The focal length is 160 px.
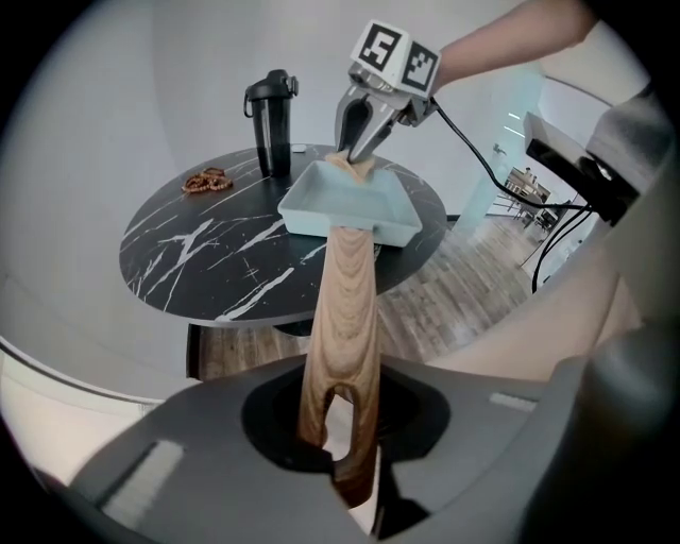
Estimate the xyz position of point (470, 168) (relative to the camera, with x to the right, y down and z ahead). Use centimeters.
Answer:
(121.3, -96.0, 108.2)

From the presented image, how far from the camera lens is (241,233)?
18.3cm

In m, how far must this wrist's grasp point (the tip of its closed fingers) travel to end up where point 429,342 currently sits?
0.877

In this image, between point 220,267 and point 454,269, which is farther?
point 454,269

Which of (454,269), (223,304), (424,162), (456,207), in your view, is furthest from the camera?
(456,207)

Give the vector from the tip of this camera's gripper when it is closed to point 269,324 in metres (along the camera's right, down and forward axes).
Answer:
(-0.067, -0.009, 0.014)

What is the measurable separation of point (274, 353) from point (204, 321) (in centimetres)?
69.7

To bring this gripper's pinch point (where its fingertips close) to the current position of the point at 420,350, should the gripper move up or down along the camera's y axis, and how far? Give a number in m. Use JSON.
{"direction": "down", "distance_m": 0.360}

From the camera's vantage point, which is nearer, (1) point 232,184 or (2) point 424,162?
(1) point 232,184

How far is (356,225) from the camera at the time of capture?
15.4cm

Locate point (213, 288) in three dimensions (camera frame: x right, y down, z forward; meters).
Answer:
(-0.123, 0.017, 0.131)

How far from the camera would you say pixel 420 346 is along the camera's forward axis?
748mm

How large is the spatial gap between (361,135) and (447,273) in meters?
1.223

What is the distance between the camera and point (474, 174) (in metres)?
1.144

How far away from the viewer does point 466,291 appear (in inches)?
39.00

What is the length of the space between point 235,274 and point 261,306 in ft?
0.162

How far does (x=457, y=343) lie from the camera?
2.472ft

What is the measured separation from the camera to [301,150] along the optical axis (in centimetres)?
47.8

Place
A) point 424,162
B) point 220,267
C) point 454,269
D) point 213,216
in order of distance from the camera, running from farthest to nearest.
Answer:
point 454,269 > point 424,162 > point 213,216 > point 220,267

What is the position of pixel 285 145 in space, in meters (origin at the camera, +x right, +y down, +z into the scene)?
(-0.115, -0.268, 0.276)

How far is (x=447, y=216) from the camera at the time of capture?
151.8cm

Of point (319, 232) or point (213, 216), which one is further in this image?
point (213, 216)

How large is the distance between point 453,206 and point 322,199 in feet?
5.933

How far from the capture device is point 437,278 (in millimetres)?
1046

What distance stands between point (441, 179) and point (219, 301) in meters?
1.640

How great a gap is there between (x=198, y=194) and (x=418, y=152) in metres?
1.292

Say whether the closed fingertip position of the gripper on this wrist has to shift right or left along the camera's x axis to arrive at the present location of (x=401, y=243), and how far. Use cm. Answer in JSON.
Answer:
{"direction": "right", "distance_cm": 6.3}
